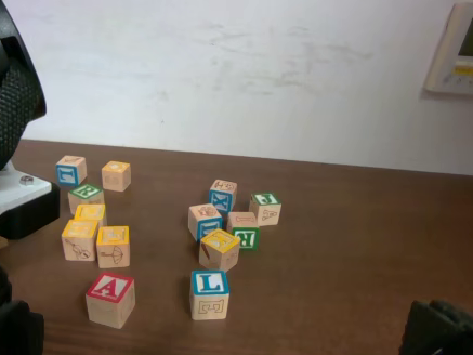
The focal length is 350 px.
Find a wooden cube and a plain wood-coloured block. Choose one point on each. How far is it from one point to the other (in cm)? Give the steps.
Wooden cube: at (112, 291), depth ~ 28.5 cm
Plain wood-coloured block: at (116, 172), depth ~ 47.9 cm
Offset across the image ~ 11.8 cm
Depth offset = 47.9 - 28.5 = 19.4 cm
Straight-line distance = sqrt(offset across the image**2 + depth offset**2) = sqrt(11.8**2 + 19.4**2) = 22.7 cm
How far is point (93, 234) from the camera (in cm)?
35.2
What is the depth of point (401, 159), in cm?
63.9
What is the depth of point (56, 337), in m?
0.28
